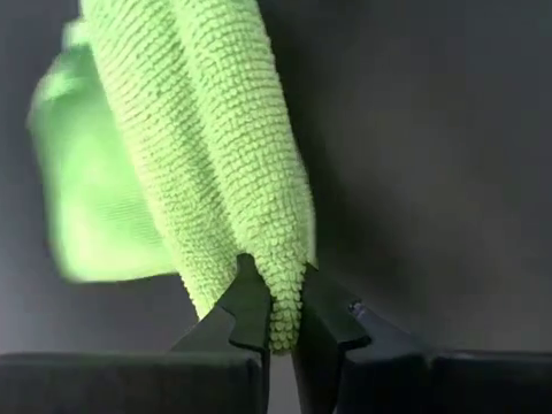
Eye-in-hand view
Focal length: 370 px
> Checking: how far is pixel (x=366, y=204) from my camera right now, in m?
0.177 meters
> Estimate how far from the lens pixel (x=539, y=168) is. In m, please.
0.163 meters
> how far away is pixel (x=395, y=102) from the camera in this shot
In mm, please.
173 millimeters
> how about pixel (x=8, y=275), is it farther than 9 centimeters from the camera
Yes
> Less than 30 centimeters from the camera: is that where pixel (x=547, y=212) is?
Yes
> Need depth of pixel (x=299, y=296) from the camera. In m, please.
0.084 meters
